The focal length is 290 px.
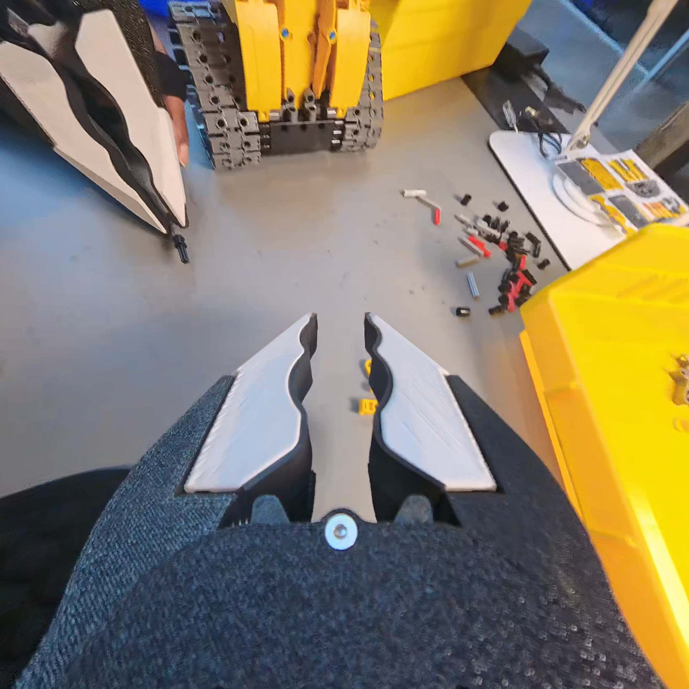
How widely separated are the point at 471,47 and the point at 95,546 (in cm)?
54.9

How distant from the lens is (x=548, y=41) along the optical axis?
2499 mm

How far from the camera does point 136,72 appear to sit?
0.16 metres

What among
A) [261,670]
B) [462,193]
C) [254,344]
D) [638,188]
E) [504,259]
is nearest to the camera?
[261,670]

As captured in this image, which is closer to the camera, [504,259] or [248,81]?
[248,81]

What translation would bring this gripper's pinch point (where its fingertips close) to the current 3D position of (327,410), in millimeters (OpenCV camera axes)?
(-11, 56, 27)

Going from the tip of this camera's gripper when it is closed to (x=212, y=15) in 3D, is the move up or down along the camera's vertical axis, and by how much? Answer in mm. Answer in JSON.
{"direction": "up", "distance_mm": 205}

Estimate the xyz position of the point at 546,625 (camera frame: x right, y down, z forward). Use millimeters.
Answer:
(29, 40, 41)

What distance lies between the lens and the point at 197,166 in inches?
9.47

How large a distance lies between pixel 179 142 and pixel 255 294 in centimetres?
11.8

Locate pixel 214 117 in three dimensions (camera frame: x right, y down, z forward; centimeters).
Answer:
(-9.3, -16.3, 20.7)

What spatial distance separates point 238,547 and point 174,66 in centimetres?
27.2

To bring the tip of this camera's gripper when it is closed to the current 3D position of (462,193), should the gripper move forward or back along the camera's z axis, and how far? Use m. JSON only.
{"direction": "forward", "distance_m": 0.141}

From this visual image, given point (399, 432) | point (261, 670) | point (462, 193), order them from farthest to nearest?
point (462, 193) > point (399, 432) > point (261, 670)

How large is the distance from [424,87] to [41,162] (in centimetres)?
40.6

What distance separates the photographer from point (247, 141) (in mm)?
227

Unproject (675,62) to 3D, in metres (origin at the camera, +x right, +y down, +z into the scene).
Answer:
(3.114, -2.648, 2.719)

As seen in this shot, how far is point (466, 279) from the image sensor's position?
0.811 ft

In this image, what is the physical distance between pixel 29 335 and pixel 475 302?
298 millimetres

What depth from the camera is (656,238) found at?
0.15 m

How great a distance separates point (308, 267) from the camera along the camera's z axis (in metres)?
0.22

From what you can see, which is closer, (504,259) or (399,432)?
(399,432)

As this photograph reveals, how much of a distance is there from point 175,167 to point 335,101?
0.439 feet

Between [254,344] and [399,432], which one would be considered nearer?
[399,432]

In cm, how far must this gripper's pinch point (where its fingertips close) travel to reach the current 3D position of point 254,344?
7.0

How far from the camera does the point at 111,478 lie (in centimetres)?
13.7

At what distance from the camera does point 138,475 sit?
0.211ft
